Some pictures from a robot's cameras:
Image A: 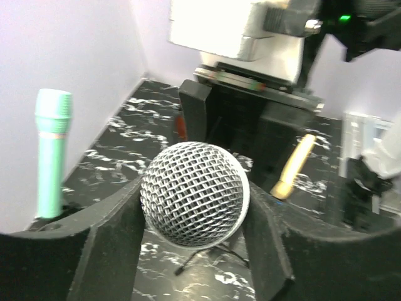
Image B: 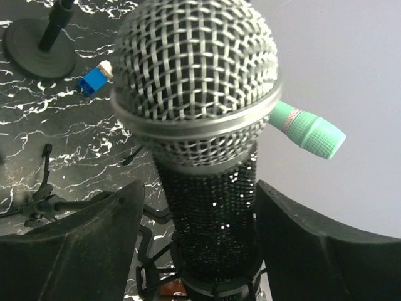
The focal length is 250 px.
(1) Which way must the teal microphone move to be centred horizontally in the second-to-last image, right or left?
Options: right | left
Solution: right
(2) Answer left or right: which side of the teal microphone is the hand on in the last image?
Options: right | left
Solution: left
